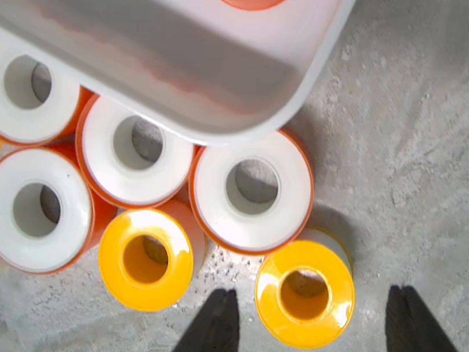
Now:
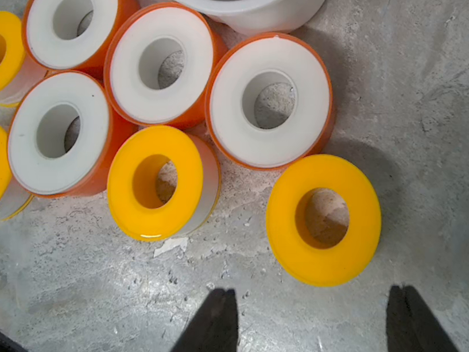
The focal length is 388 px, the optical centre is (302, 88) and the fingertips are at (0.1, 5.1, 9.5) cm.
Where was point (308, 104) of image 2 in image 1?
[291, 196]
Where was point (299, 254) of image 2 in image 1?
[284, 323]
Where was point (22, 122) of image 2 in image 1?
out of view
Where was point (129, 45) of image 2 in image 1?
[99, 122]
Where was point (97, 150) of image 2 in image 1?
[82, 232]
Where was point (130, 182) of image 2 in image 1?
[121, 262]
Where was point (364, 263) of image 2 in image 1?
[340, 332]
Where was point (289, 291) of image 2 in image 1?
[275, 348]
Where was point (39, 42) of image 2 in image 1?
out of view
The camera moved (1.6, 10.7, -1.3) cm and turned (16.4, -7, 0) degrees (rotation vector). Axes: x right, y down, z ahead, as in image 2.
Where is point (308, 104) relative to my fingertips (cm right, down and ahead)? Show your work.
Match in image 1: (291, 196)
Lens distortion: small
With the camera's turn undone = (291, 196) rotated by (-16.4, 7, 0) degrees = (341, 331)
Shift in y = 331 − 104 = 227 px
Pixels from centre = 331 − 88 = 243 px
Depth = (focal length × move down − pixels from centre × move ahead) / shift = (388 × 10.7 − 243 × (-1.3)) / 227 = (4151.6 − (-315.9)) / 227 = 4467.5 / 227 = 19.7 cm
Right of the camera = (x − centre x) × depth / focal length = (308 − 302) × 19.7 / 388 = 0.3 cm
Down from the camera = (y − centre y) × depth / focal length = (104 − 88) × 19.7 / 388 = 0.8 cm
Offset = (right, down, depth) − fingertips = (0.3, 0.8, 19.7) − (0.1, 5.1, 9.5) = (0.2, -4.3, 10.2) cm
Between the fingers? no
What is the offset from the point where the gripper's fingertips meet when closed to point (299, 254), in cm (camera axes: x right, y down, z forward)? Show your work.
Match in image 1: (284, 323)
Lens distortion: small
With the camera's turn undone = (284, 323) rotated by (-16.4, 7, 0) degrees = (333, 514)
Shift in y = 514 − 254 = 260 px
Pixels from centre = 514 − 88 = 426 px
Depth = (focal length × move down − pixels from centre × move ahead) / shift = (388 × 10.7 − 426 × (-1.3)) / 260 = (4151.6 − (-553.8)) / 260 = 4705.4 / 260 = 18.1 cm
Right of the camera ≈ -0.1 cm
Down from the camera ≈ 7.3 cm
Offset = (right, down, depth) − fingertips = (-0.1, 7.3, 18.1) − (0.1, 5.1, 9.5) = (-0.2, 2.2, 8.6) cm
Between the fingers? no
